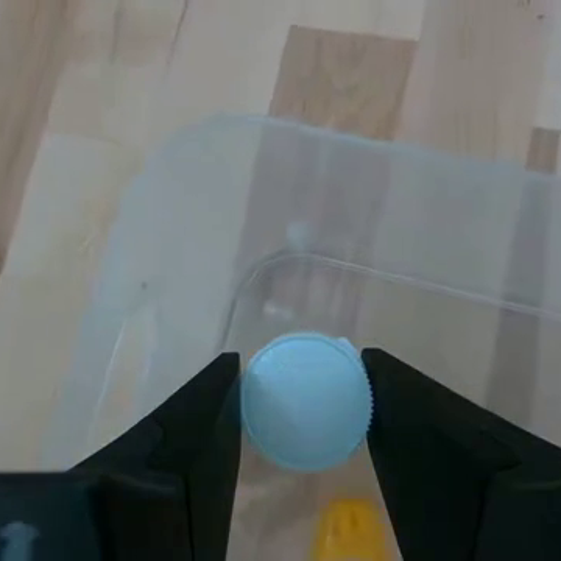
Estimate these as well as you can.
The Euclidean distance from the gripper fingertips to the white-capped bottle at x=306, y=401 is 16 mm.
